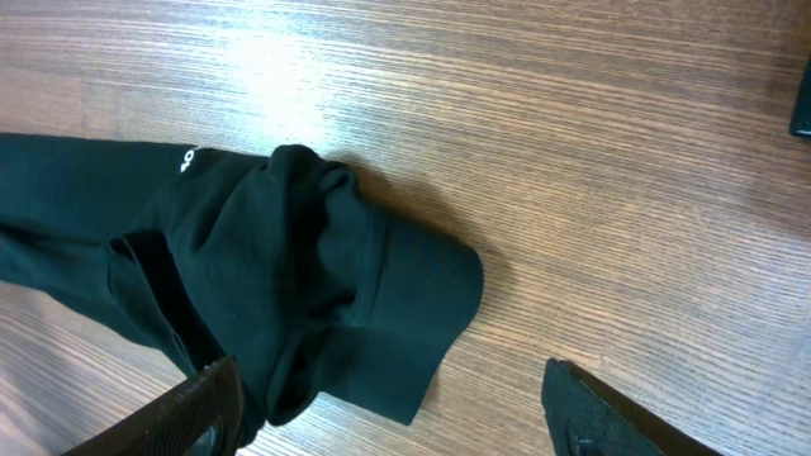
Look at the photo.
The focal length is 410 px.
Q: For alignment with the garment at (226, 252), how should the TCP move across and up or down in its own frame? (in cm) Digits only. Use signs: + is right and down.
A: [-9.2, 3.0]
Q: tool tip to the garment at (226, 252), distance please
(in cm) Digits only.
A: 15.2
